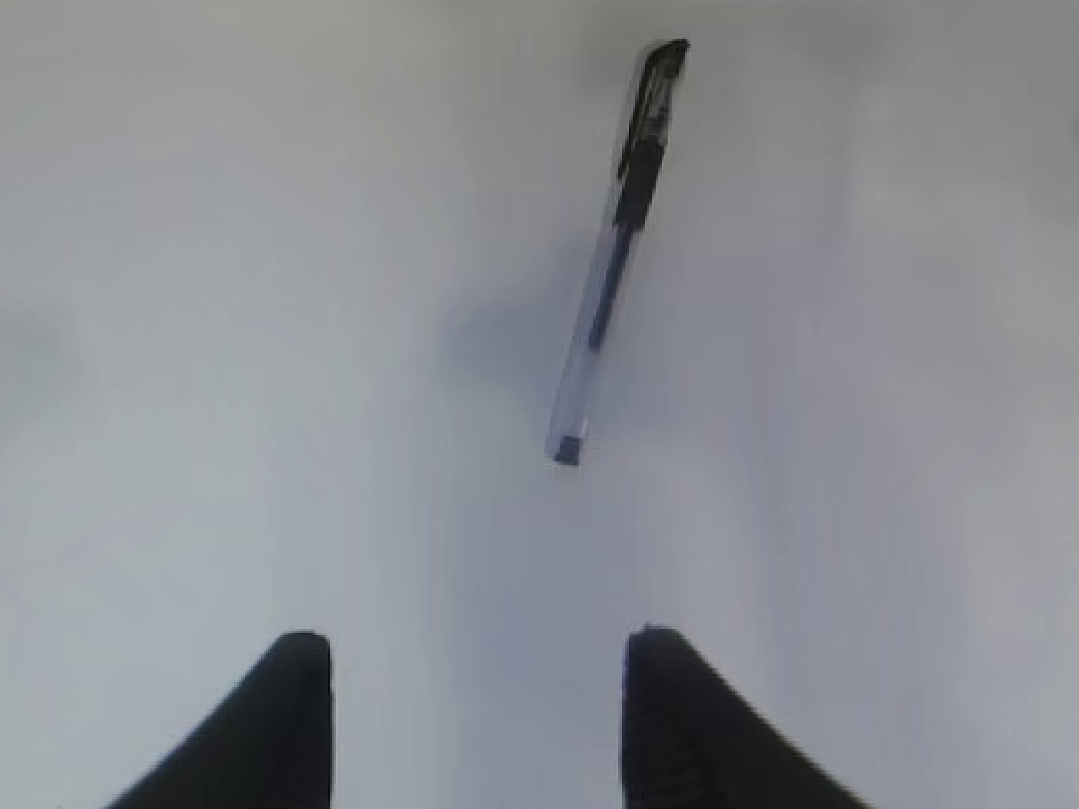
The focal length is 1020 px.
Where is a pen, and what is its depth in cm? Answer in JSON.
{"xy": [652, 115], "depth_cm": 34.5}
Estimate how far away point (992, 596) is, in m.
0.356
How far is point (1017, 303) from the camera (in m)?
0.369
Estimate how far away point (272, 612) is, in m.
0.316
